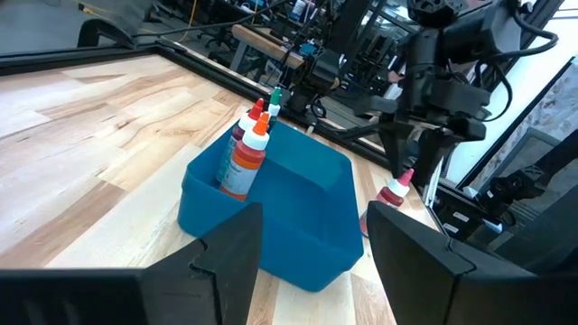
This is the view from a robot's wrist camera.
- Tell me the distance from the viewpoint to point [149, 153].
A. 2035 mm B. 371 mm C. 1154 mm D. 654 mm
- B. 371 mm
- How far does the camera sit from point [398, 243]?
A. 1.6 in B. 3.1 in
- B. 3.1 in
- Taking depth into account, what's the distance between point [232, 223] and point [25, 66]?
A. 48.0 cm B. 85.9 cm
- A. 48.0 cm
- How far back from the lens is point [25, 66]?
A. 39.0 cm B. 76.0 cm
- A. 39.0 cm
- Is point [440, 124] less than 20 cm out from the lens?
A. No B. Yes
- A. No
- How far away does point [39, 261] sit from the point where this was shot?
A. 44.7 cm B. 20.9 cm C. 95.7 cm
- B. 20.9 cm
